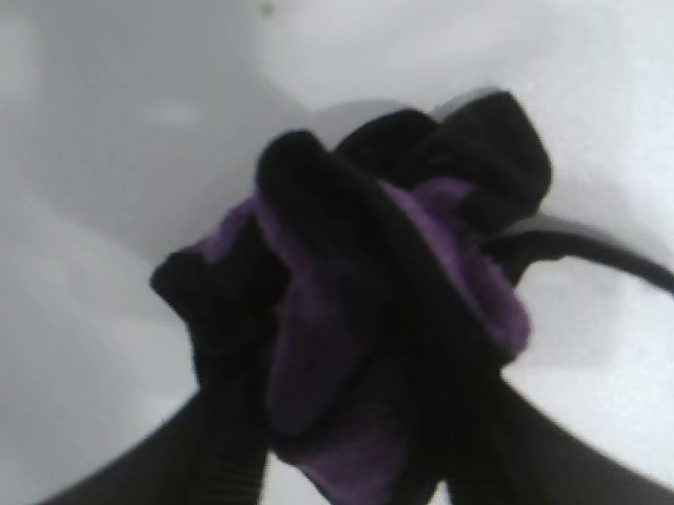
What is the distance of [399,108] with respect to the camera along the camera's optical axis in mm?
129

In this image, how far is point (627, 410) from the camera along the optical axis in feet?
0.486

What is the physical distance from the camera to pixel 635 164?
5.03 inches

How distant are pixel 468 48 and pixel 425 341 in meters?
0.069

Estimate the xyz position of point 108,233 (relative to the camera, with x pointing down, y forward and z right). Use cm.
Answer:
(-0.3, 15.0, -6.5)

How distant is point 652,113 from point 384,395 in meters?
0.089

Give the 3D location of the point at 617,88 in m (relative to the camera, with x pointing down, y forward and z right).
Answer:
(-0.035, 0.123, 0.062)

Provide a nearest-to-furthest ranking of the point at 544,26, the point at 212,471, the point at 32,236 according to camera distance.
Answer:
the point at 212,471, the point at 544,26, the point at 32,236

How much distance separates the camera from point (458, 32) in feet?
0.401

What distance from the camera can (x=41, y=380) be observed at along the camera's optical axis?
0.171 m

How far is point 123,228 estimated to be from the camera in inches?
5.88

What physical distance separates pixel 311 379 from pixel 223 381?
0.052 ft

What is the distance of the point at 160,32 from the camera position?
13.0cm

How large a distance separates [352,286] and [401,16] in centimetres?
6.5

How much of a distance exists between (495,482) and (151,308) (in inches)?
4.43

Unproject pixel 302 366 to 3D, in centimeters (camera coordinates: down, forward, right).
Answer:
(2.2, 9.6, -0.7)

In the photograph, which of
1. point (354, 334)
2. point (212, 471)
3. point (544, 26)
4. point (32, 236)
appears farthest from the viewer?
point (32, 236)

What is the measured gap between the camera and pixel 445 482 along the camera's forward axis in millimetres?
107

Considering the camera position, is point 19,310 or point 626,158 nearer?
point 626,158

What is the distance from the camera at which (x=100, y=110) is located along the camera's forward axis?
13.8cm

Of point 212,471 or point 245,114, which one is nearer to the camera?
point 212,471

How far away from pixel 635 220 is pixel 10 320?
17.5 centimetres
